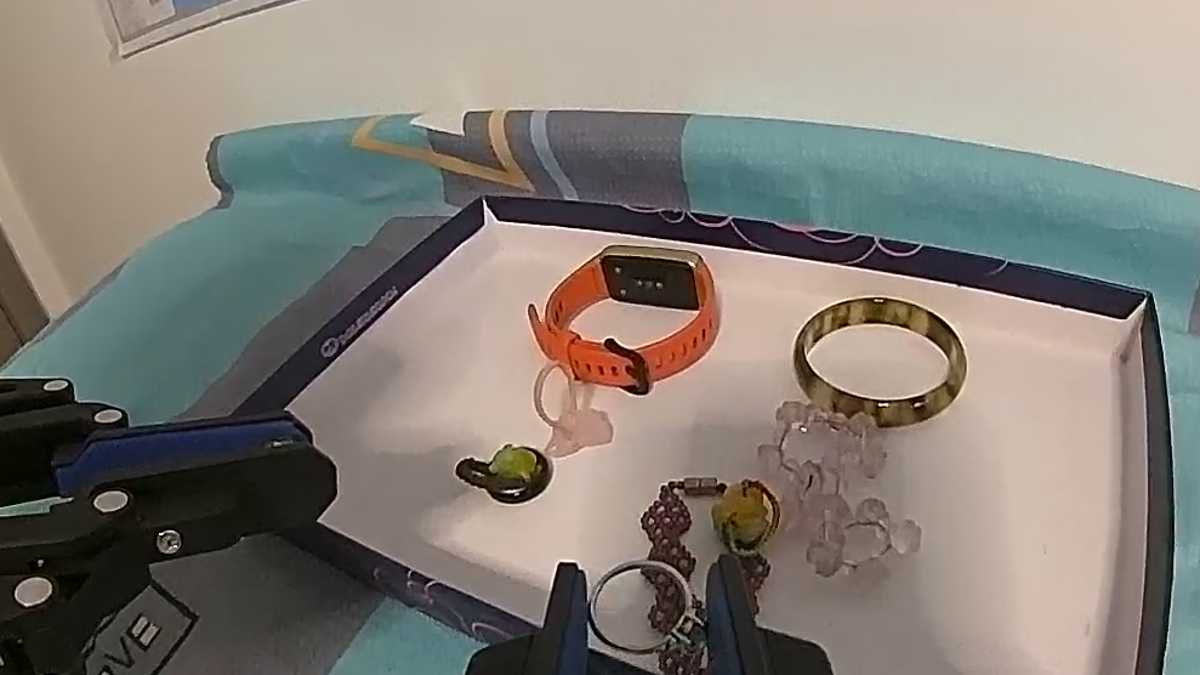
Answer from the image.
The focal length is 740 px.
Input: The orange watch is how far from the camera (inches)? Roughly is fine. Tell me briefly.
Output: Depth: 12 inches.
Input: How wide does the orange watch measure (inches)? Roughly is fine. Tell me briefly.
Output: Close to 3 inches.
